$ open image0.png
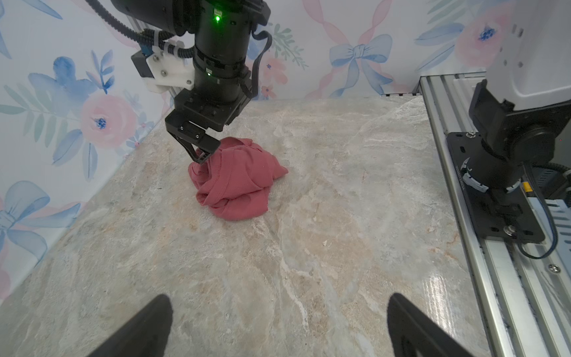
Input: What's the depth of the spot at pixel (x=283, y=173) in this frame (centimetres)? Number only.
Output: 43.0
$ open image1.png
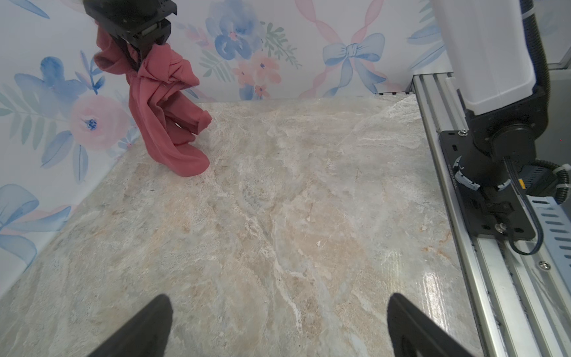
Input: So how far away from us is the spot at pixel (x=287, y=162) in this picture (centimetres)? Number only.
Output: 45.5
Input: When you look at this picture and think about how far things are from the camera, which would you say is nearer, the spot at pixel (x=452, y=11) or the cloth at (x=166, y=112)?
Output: spot at pixel (x=452, y=11)
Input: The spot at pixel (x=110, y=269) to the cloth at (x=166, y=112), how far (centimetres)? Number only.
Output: 28.2
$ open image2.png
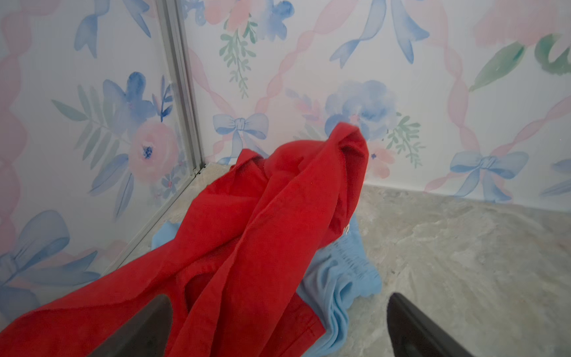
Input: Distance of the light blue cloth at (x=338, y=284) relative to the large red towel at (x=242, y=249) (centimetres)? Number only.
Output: 13.7
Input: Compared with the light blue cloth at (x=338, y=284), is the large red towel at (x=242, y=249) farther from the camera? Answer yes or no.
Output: No.
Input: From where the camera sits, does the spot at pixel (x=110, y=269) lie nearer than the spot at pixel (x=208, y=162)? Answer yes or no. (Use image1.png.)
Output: Yes.
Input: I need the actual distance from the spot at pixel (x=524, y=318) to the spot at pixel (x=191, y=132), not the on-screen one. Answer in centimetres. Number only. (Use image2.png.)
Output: 66.7
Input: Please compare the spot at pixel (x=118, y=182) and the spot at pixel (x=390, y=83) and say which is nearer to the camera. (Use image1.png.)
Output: spot at pixel (x=118, y=182)
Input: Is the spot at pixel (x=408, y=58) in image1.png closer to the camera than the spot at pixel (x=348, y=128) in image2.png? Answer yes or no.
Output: No.
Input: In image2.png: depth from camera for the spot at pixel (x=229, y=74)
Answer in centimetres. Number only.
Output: 48.8
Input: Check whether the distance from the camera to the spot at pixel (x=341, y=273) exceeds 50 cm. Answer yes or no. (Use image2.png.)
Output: No.
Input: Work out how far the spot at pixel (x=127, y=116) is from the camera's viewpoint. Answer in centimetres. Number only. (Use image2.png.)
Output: 37.6
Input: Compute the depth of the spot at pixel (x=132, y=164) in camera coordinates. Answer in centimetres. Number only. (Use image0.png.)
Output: 54.6
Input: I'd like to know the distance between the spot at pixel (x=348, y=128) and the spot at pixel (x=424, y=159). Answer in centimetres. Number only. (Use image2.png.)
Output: 32.4
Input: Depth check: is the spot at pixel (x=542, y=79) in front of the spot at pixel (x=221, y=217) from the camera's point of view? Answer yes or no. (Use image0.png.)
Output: Yes.
